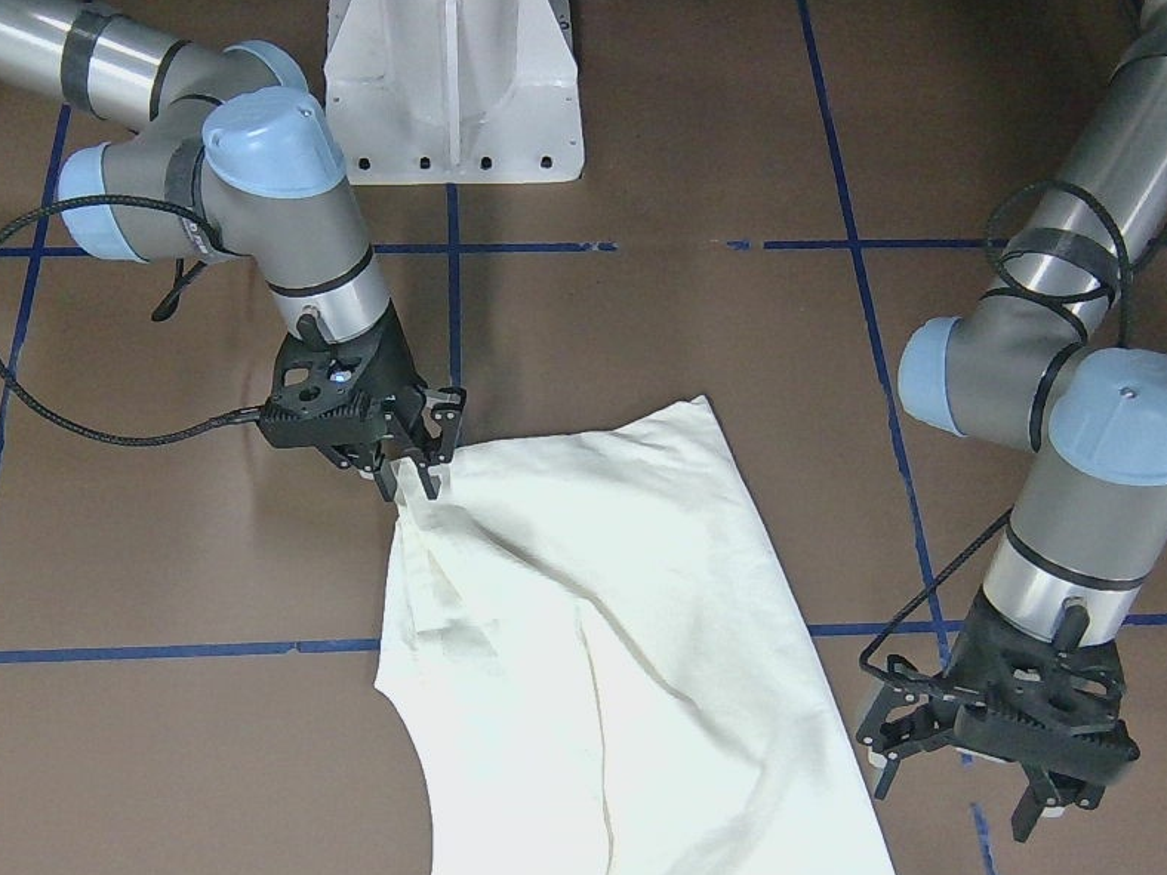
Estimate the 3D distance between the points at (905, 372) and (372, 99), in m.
0.642
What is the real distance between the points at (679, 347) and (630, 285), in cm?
8.2
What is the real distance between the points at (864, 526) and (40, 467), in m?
0.714
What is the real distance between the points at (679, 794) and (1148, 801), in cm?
37.6
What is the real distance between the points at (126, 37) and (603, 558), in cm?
53.3
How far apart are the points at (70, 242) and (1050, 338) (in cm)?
85.0
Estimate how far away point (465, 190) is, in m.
1.025
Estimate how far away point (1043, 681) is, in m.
0.543
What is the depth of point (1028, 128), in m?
1.099
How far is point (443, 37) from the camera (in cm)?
94.0
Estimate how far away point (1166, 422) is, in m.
0.492
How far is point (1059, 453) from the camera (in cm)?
53.3
